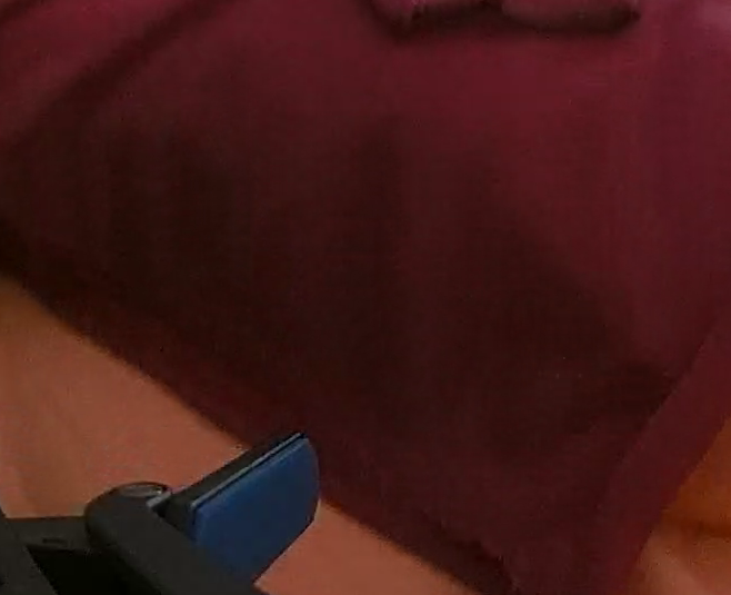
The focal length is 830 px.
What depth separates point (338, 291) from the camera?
23.6 centimetres

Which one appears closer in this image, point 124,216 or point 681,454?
point 681,454

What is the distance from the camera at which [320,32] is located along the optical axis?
0.842 ft

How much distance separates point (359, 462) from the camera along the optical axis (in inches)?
9.12

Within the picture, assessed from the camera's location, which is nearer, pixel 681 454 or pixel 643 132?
pixel 681 454

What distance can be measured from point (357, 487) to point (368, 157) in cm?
9.2

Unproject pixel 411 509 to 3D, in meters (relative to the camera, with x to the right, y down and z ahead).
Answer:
(0.011, 0.058, 0.221)

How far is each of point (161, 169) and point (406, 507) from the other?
125 millimetres

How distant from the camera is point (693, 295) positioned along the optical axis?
20.6 centimetres

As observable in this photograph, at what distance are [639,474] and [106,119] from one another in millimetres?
195

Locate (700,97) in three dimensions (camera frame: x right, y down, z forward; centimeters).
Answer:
(10.3, -6.3, 23.8)

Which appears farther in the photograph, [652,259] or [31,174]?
[31,174]

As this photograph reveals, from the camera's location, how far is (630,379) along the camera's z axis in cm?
20.5

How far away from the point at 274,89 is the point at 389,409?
0.102m

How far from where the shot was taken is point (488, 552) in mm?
205

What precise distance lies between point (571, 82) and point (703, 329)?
87mm

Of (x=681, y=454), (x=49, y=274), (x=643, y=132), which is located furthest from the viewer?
(x=49, y=274)

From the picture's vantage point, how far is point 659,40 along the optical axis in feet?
0.829

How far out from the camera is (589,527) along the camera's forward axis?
19.4 cm

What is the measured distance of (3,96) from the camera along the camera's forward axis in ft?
0.916

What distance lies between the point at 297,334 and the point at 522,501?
0.265 feet

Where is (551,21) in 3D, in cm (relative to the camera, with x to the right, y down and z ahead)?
(5.7, -8.9, 25.0)

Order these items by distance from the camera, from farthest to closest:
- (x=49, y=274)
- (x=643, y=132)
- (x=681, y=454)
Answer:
(x=49, y=274)
(x=643, y=132)
(x=681, y=454)
